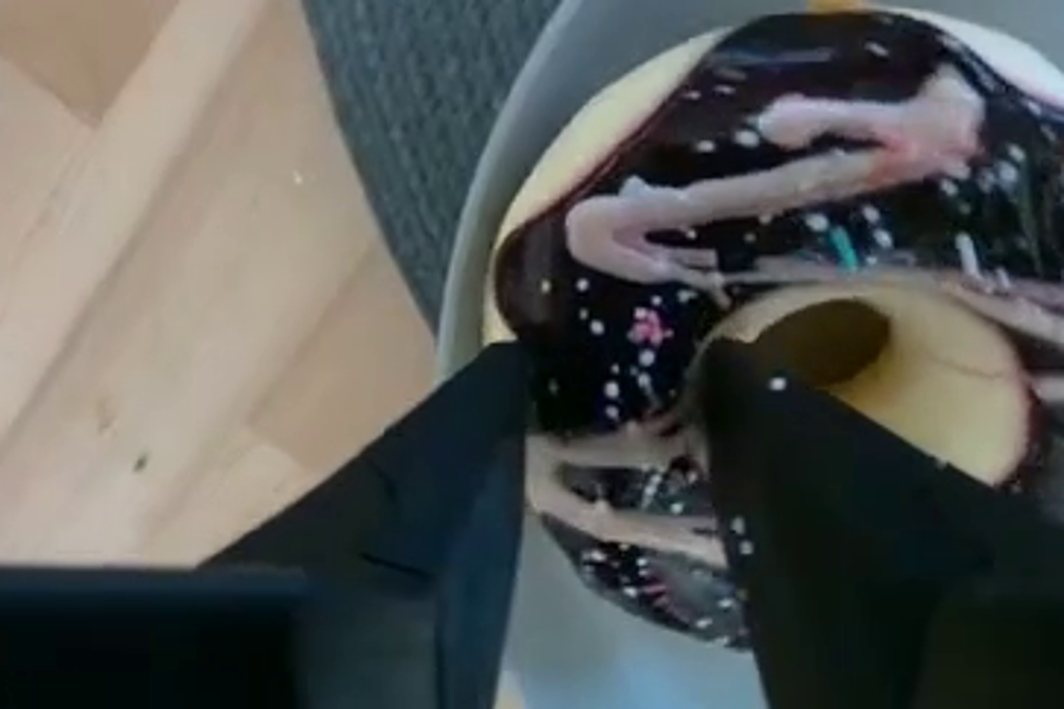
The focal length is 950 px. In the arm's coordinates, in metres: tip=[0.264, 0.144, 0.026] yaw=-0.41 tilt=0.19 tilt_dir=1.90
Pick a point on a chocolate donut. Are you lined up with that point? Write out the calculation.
Chocolate donut: pixel (611, 376)
Where the gripper would land: (620, 390)
Offset right in the image ~ -0.001 m
Offset up in the image ~ 0.003 m
Image right, in the arm's axes = (cos(yaw), sin(yaw)) = (cos(-0.41), sin(-0.41)) = (0.917, -0.399)
Image up, in the arm's axes = (-sin(yaw), cos(yaw)) = (0.399, 0.917)
Move = offset right * image right + offset up * image up = -0.001 * (0.917, -0.399) + 0.003 * (0.399, 0.917) = (0.000, 0.003) m
New position = tip + move = (0.264, 0.144) + (0.000, 0.003) = (0.264, 0.147) m
Length of the move = sqrt(0.000**2 + 0.003**2) = 0.003 m
Lined up (within 0.02 m)? 0.003 < 0.02, so yes
